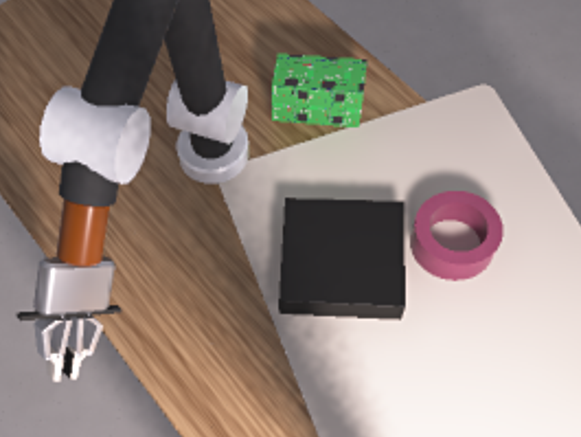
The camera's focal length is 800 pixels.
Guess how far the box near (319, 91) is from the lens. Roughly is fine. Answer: approx. 1.2 metres
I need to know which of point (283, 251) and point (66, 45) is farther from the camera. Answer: point (66, 45)
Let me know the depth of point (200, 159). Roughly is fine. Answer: approx. 1.2 metres
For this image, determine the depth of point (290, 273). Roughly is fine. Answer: approx. 1.1 metres
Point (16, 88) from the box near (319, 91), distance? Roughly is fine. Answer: approx. 0.5 metres
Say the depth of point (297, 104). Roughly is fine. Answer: approx. 1.2 metres
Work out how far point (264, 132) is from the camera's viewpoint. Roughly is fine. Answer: approx. 1.3 metres
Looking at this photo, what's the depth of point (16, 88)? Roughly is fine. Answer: approx. 1.3 metres
